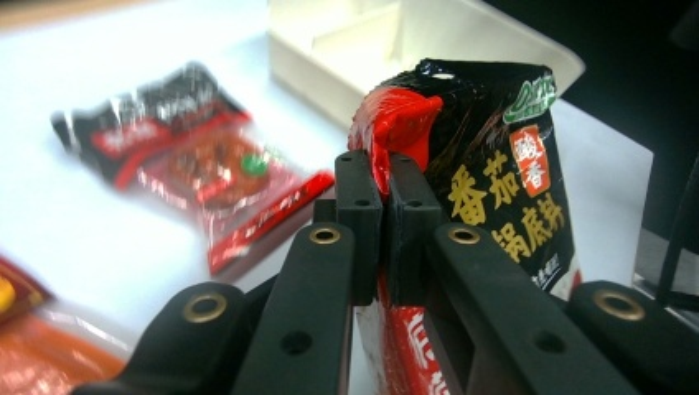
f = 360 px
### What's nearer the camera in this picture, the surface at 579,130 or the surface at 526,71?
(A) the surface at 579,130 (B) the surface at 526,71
B

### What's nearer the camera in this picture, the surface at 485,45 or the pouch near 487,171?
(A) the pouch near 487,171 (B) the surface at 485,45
A

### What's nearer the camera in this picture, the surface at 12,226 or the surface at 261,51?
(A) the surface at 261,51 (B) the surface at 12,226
B

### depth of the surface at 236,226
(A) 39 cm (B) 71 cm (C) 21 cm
C

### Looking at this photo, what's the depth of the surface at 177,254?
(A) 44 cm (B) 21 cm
B

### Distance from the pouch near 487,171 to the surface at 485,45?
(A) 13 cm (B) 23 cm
B

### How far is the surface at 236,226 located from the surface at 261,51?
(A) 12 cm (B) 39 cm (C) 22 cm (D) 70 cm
C

